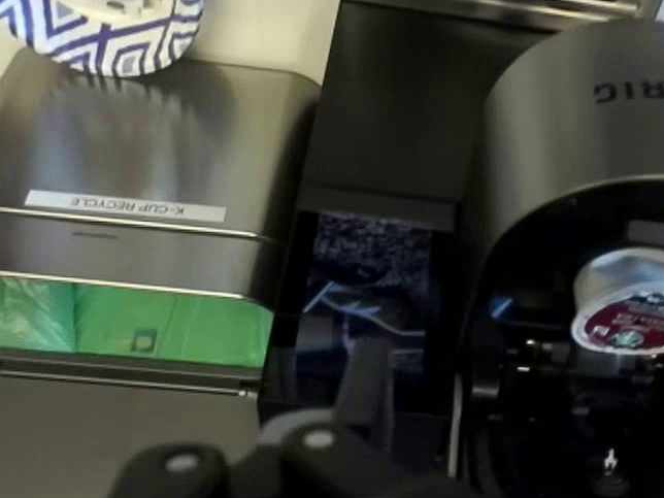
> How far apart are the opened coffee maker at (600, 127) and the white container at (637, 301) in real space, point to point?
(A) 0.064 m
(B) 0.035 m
(A) 0.064 m
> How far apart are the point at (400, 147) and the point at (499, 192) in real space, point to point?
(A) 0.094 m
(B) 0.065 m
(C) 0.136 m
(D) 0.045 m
(C) 0.136 m
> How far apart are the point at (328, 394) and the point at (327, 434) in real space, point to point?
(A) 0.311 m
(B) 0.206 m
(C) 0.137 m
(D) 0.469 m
(B) 0.206 m
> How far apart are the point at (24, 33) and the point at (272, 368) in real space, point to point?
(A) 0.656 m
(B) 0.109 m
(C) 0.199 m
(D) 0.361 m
(D) 0.361 m
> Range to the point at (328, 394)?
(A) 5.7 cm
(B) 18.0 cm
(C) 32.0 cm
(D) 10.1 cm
(C) 32.0 cm
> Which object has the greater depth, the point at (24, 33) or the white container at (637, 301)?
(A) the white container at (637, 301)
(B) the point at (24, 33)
(B) the point at (24, 33)
